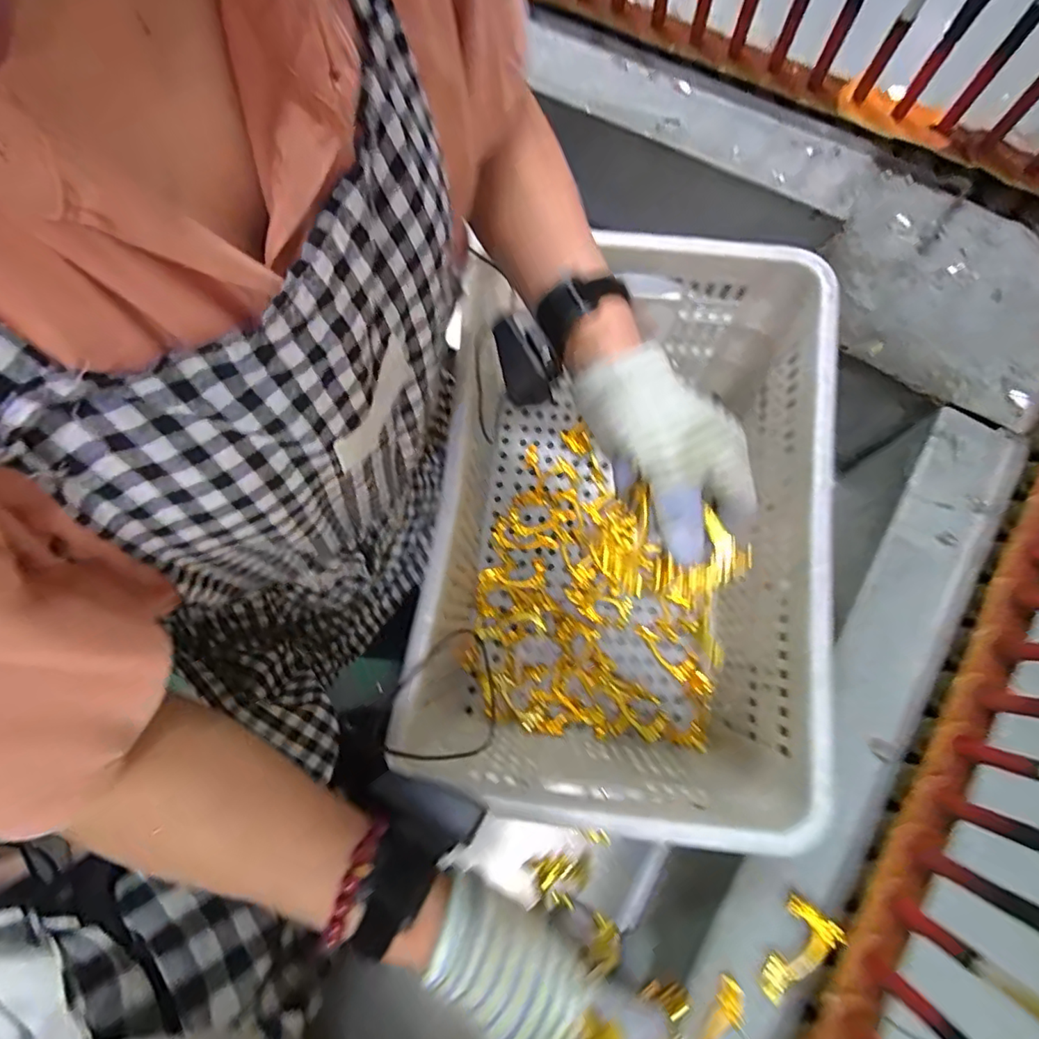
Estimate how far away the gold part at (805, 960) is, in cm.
49.5
